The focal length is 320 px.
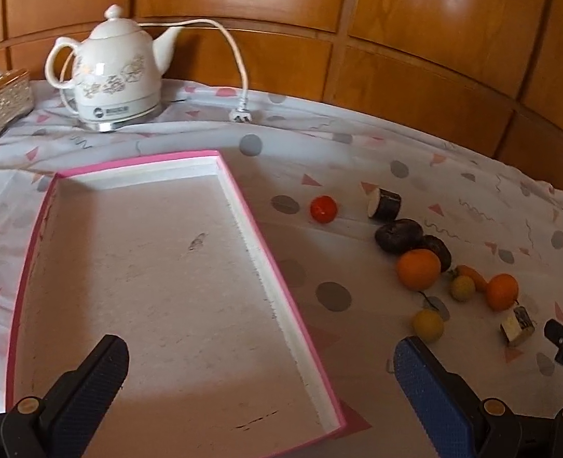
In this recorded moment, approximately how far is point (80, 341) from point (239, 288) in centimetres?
12.6

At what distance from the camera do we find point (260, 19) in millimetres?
463

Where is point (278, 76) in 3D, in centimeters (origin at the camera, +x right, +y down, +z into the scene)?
(-0.1, -27.3, 52.3)

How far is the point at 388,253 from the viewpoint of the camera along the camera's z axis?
0.307 m

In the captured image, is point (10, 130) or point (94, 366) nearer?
point (94, 366)

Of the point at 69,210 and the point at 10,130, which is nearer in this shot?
the point at 69,210

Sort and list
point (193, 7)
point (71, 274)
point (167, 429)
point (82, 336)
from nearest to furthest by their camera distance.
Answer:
point (167, 429), point (82, 336), point (71, 274), point (193, 7)

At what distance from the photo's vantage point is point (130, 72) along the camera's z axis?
387 millimetres

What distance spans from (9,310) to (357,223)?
34.2cm

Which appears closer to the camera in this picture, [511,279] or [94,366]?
[94,366]

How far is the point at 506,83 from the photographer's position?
1.512 feet

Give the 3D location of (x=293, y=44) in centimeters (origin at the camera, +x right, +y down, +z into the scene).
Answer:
(2.6, -31.8, 48.4)

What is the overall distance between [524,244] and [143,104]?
631 mm

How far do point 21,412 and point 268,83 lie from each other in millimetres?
575

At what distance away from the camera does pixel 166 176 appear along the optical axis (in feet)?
1.077

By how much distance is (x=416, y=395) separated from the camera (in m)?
0.086

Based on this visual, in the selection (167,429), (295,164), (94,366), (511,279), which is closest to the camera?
(94,366)

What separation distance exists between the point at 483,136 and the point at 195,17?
595 mm

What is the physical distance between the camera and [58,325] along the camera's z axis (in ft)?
0.592

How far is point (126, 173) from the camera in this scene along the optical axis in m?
0.309

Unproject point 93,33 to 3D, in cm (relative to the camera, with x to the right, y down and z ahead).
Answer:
(-27.9, -30.4, 35.6)

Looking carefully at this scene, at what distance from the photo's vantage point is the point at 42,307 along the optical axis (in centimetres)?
18.8

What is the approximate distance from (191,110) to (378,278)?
1.320 ft
